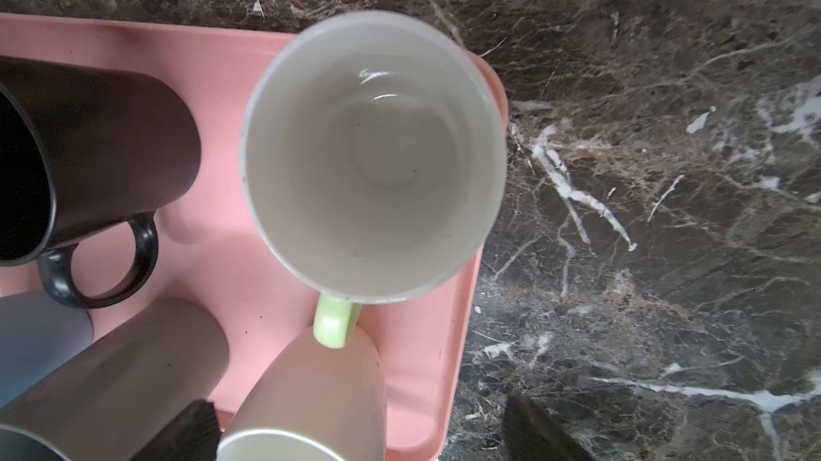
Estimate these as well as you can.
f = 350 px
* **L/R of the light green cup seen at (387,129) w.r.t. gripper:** right
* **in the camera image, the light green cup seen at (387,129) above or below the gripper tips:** above
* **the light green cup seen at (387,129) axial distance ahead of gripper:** 12.9 centimetres
